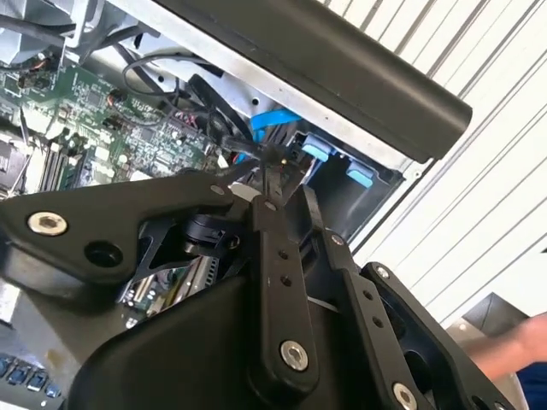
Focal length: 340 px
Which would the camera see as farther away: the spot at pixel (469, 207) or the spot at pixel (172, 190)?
spot at pixel (469, 207)
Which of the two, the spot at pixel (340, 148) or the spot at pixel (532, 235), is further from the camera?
spot at pixel (532, 235)
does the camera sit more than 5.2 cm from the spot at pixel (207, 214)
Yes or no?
Yes
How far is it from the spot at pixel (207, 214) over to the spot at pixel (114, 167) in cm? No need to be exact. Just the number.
31
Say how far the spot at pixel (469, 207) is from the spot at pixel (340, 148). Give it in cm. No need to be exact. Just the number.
26
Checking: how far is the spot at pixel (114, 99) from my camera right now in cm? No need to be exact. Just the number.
32
